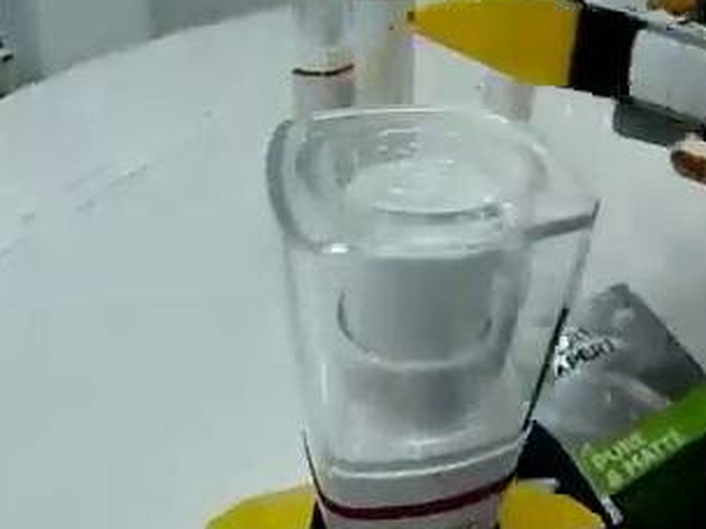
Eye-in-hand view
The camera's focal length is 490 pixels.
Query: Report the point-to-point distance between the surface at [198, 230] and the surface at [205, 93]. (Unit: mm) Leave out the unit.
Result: 300
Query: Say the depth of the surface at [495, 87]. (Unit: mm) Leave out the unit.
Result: 280
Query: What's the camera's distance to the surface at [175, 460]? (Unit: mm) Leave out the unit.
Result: 159
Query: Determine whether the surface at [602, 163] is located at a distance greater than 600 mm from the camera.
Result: No.
